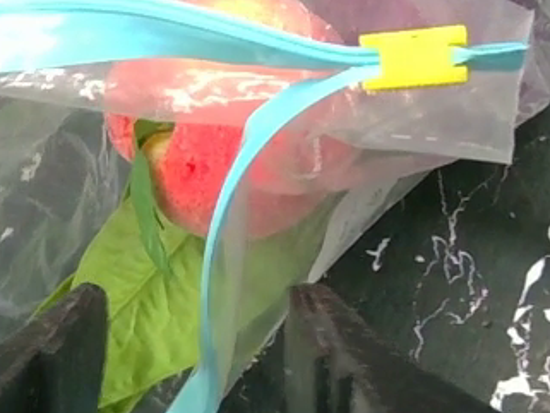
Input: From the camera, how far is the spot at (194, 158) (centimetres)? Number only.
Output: 18.8
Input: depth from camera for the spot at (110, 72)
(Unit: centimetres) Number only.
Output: 12.9
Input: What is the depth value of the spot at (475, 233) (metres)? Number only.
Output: 0.323
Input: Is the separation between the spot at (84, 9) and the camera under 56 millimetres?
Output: No
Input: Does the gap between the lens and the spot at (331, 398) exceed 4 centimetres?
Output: Yes
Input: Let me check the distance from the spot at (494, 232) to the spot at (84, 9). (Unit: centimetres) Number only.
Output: 23.7
